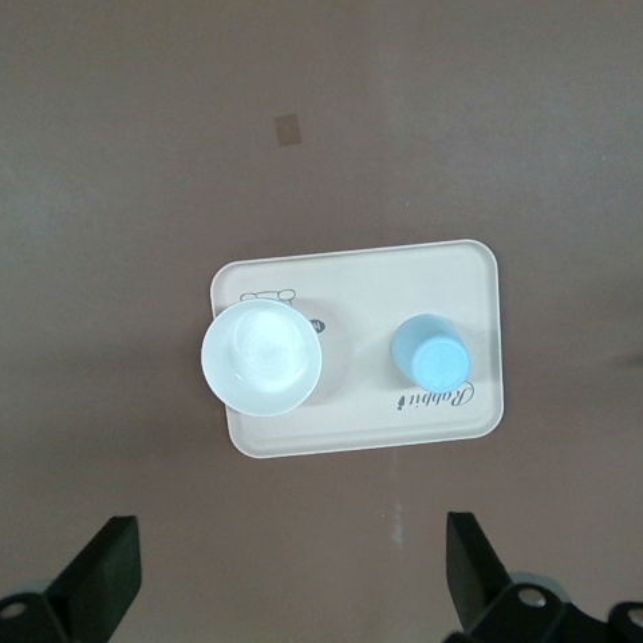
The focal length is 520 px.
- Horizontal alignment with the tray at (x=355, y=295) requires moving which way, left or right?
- right
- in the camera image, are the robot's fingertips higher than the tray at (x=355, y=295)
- no
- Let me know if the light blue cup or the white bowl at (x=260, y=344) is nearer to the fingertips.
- the light blue cup
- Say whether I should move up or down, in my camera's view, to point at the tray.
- up
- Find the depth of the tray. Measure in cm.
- 56.1 cm
